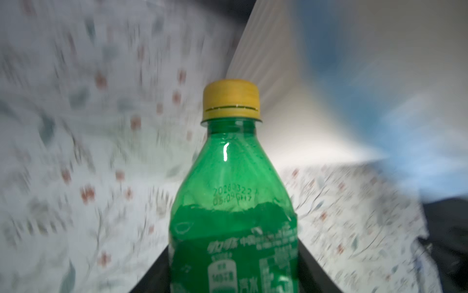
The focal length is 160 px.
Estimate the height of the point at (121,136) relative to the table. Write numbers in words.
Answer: zero millimetres
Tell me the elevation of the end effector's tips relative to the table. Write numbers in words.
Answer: one hundred seventy-seven millimetres
